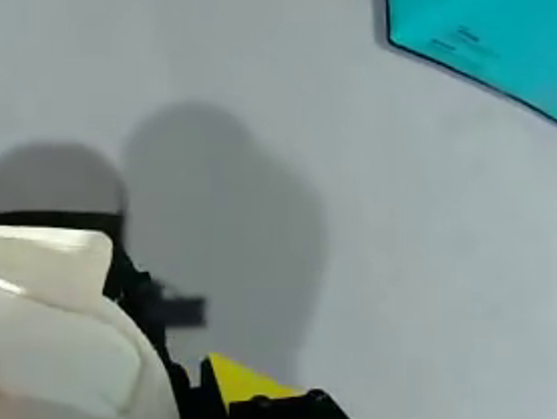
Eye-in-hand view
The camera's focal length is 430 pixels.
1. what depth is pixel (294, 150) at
231 mm or so.
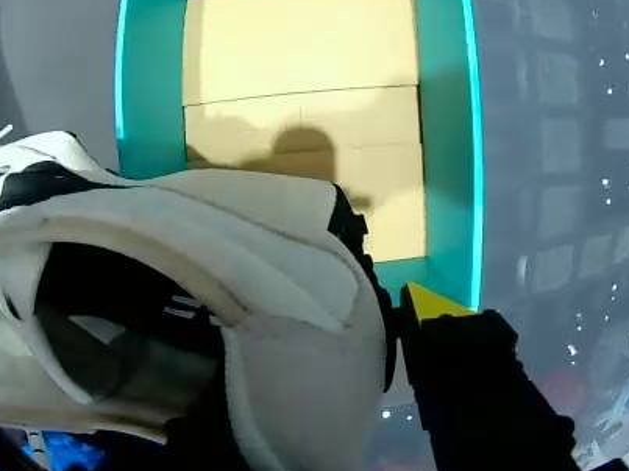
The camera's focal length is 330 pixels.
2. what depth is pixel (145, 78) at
261 mm or so.
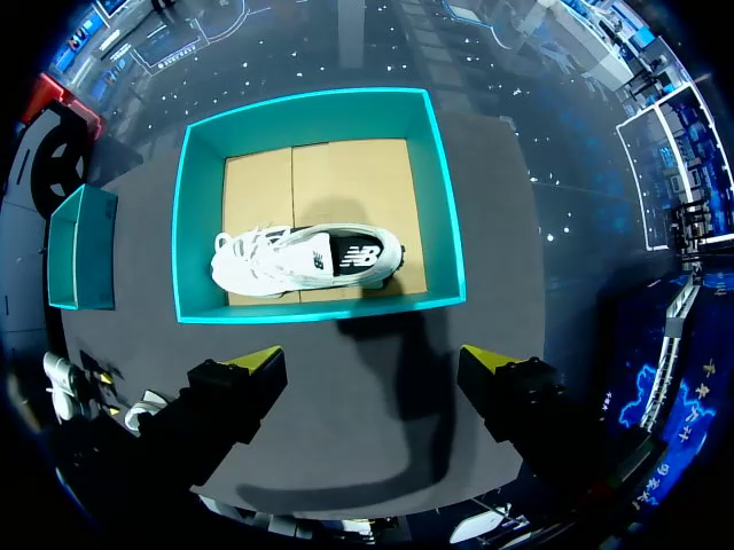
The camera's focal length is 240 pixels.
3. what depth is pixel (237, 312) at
291 mm or so.
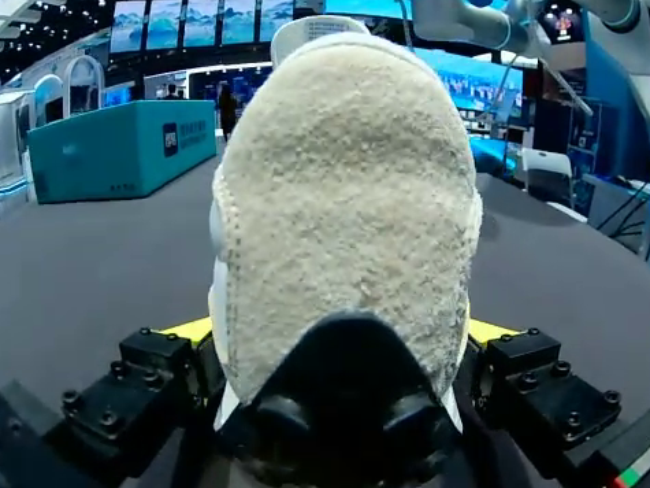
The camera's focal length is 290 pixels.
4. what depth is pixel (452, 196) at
48 mm or so.
